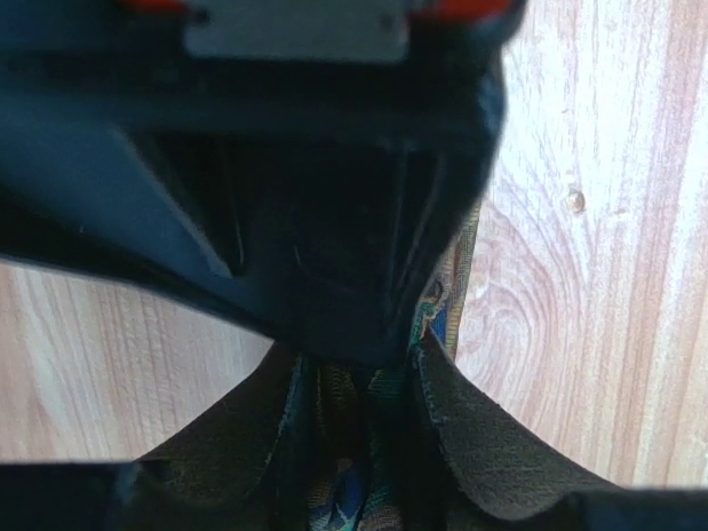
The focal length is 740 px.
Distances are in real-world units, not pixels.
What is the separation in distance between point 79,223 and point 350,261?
30mm

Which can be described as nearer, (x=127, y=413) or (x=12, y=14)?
(x=12, y=14)

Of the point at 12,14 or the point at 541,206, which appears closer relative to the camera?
the point at 12,14

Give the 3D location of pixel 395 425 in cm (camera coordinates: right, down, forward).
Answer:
(0.6, 2.4, 11.5)

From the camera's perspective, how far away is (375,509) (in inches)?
4.68

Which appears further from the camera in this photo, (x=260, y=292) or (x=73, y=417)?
(x=73, y=417)

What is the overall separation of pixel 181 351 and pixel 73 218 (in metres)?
0.084

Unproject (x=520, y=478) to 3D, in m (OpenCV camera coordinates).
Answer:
(0.016, 0.021, 0.073)

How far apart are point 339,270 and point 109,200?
2.7 centimetres

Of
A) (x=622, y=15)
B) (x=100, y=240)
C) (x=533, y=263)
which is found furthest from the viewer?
(x=533, y=263)

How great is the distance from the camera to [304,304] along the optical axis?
0.095 metres

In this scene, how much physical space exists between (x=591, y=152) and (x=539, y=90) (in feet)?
0.055

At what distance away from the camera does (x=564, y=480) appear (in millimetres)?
74

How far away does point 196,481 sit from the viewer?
0.236ft

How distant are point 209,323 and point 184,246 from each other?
0.248 feet

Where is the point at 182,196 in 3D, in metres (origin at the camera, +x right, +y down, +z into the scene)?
(-0.015, -0.006, 0.064)

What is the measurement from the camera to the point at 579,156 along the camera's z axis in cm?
14.4

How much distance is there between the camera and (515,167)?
0.474ft

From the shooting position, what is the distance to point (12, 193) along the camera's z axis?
0.250ft

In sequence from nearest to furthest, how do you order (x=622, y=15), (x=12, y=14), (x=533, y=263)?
(x=12, y=14)
(x=622, y=15)
(x=533, y=263)

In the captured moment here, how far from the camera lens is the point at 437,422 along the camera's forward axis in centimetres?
9.1

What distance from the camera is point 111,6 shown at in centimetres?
3.7

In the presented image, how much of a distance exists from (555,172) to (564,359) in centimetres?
4.4
